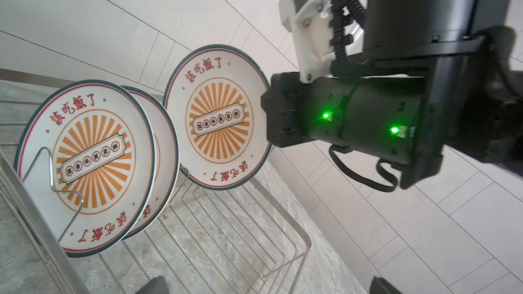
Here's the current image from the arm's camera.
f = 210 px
The sideways direction that takes the gripper toward the red-lettered plate at (91, 124) is left.
Vertical direction of the dish rack at (225, 244) from the red-lettered plate at (91, 124) in the frame: down
Carrying the dish rack at (225, 244) to the red-lettered plate at (91, 124) means a horizontal move to the left in the frame.
the depth move for the dish rack at (225, 244) to reach the red-lettered plate at (91, 124), relative to the camera, is closer
